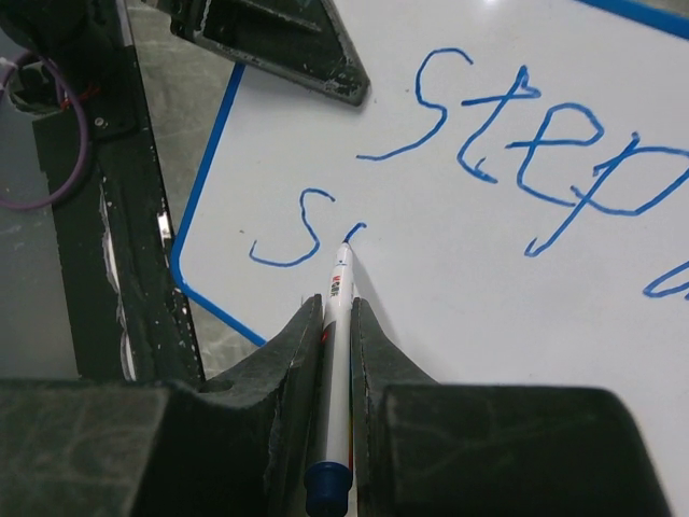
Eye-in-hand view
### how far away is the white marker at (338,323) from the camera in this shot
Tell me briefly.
The distance between the lens and the white marker at (338,323) is 13.3 cm.

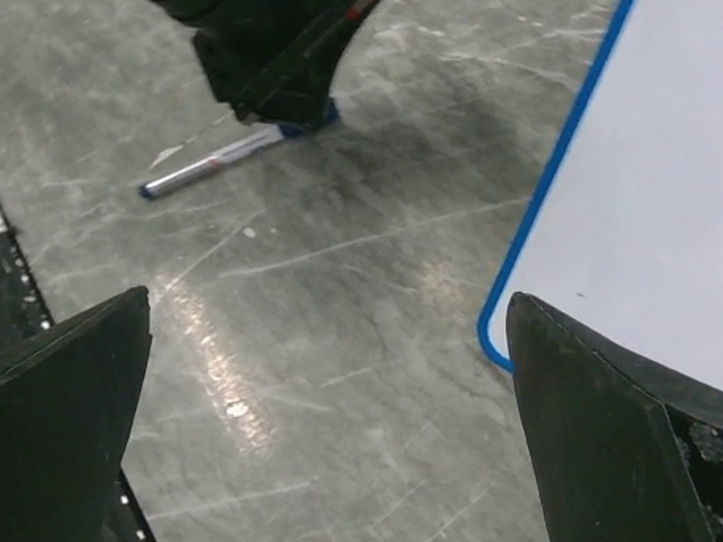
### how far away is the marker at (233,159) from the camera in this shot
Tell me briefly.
The distance between the lens and the marker at (233,159) is 40.6 cm.

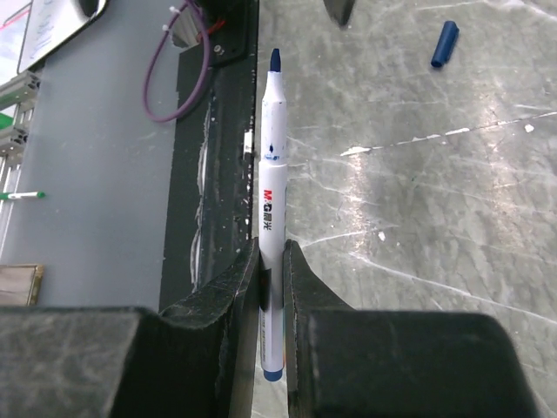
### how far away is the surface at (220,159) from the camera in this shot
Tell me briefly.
The distance between the lens and the surface at (220,159) is 40.3 cm.

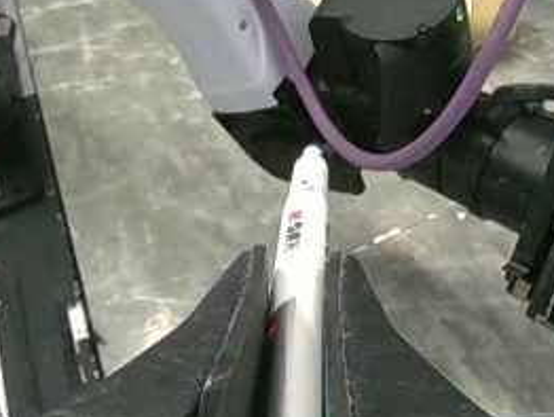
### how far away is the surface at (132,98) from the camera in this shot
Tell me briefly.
The distance between the lens and the surface at (132,98) is 68.8 cm.

